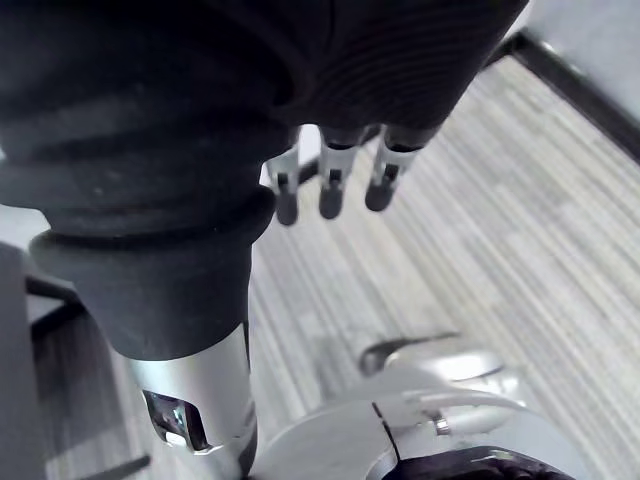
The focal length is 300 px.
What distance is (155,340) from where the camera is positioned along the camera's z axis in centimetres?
6.9

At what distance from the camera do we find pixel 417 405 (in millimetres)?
156

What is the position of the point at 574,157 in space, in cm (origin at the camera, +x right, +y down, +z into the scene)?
(51.0, -18.6, 58.3)

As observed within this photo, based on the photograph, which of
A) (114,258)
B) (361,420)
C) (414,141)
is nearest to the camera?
(114,258)

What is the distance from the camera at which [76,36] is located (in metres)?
0.034

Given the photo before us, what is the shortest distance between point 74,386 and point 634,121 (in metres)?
1.299

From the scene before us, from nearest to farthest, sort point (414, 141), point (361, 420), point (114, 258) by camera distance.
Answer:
1. point (114, 258)
2. point (414, 141)
3. point (361, 420)

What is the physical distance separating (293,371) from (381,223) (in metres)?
0.360

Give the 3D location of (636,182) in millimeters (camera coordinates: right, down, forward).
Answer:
(589, -129, 537)

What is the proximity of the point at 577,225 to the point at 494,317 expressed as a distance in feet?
0.745

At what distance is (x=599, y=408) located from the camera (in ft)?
1.510

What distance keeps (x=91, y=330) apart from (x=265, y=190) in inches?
36.19

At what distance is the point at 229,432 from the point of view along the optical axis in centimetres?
11.9

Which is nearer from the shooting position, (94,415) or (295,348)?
(295,348)

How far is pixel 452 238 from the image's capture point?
604mm

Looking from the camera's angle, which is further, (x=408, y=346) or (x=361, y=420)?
(x=408, y=346)

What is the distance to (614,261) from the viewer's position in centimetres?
51.3

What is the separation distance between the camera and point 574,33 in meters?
0.553

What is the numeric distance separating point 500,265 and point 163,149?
2.101ft

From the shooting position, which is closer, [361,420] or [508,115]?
[361,420]

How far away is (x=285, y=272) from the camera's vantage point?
686mm

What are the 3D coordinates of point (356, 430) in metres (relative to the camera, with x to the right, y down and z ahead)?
(0.022, 0.085, 0.146)

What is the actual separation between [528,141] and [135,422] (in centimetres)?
102.2
